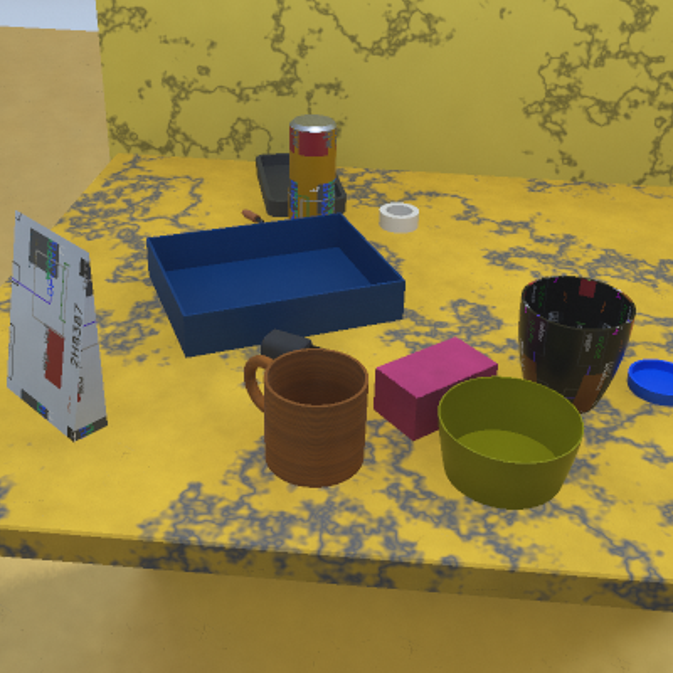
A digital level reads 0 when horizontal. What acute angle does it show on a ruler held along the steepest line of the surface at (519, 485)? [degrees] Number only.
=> 80
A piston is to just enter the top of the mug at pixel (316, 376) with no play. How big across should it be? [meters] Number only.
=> 0.073
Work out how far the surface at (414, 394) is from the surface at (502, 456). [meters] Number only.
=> 0.084
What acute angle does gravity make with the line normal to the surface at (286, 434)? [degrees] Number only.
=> 90
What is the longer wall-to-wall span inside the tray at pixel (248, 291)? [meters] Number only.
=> 0.211
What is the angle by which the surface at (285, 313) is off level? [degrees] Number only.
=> 90
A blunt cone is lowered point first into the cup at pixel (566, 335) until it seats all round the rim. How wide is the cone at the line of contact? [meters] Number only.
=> 0.088
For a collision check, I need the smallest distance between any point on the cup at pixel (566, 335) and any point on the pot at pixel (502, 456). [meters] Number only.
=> 0.026
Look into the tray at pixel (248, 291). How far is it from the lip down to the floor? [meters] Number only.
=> 0.041
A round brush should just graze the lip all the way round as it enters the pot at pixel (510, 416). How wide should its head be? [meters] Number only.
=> 0.105
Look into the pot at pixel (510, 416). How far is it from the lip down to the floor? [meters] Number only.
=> 0.046
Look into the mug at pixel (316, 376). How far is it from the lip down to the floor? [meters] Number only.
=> 0.069
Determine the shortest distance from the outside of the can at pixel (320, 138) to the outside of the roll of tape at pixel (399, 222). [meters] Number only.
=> 0.057
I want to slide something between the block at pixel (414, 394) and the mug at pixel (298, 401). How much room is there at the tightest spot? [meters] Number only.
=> 0.036
